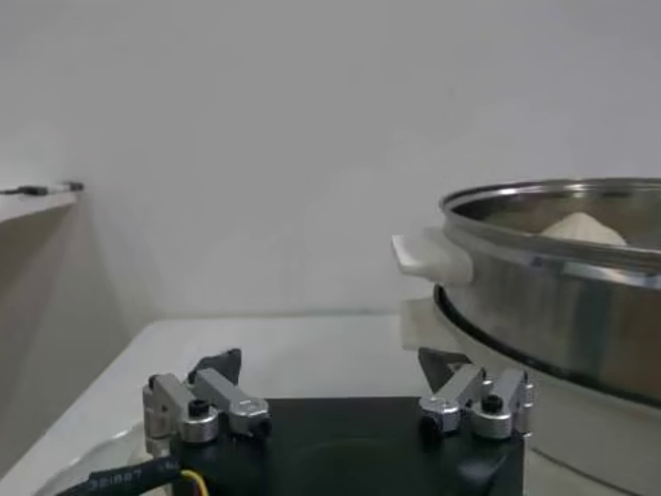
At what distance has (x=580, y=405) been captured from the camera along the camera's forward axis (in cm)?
23.3

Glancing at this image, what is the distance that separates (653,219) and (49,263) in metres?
0.798

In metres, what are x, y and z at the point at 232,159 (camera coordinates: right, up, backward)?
(-0.145, 0.129, -0.649)

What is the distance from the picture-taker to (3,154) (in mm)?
648

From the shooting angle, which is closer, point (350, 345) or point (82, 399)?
point (82, 399)

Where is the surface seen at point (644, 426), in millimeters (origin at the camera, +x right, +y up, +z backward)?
(148, -85, -217)

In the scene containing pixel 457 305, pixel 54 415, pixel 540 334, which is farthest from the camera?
pixel 54 415

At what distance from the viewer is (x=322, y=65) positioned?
61.8 cm

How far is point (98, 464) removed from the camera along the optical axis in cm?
38.2

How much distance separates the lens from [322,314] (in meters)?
0.701

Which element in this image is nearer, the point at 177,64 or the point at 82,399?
the point at 82,399

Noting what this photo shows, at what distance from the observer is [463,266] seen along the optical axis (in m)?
0.283

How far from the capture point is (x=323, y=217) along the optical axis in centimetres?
66.9

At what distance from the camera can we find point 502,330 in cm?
26.4

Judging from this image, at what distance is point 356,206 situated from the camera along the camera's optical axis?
66.5cm

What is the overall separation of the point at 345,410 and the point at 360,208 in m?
0.515

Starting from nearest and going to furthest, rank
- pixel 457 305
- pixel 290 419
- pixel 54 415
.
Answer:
pixel 290 419, pixel 457 305, pixel 54 415

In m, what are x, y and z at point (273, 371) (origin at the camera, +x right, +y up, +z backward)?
(-0.069, -0.150, -0.535)

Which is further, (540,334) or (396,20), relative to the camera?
(396,20)

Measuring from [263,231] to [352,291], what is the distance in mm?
167

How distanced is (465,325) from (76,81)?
63.3 cm

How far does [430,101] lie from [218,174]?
1.048 ft

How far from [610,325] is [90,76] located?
0.687 metres
